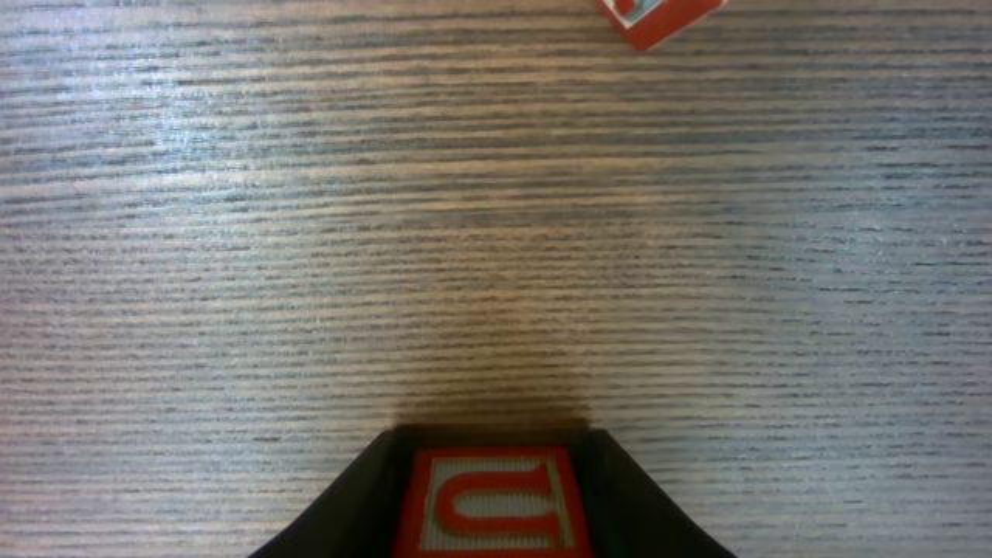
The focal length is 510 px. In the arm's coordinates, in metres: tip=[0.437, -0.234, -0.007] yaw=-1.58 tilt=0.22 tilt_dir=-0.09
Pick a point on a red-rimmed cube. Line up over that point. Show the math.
Red-rimmed cube: pixel (493, 502)
Going straight down, the gripper lands at: (491, 458)
Gap right in the image ~ 0.000 m
Gap up in the image ~ 0.001 m
Image right, in the arm's axes = (cos(yaw), sin(yaw)) = (cos(-1.58), sin(-1.58)) = (-0.009, -1.000)
Image up, in the arm's axes = (-sin(yaw), cos(yaw)) = (1.000, -0.009)
Move = gap right * image right + gap up * image up = 0.000 * (-0.009, -1.000) + 0.001 * (1.000, -0.009) = (0.001, 0.000) m
Goal = tip + move = (0.437, -0.234) + (0.001, 0.000) = (0.438, -0.234) m
Length of the move = sqrt(0.001**2 + 0.000**2) = 0.001 m
Already lined up (within 0.02 m)? 0.001 < 0.02, so yes
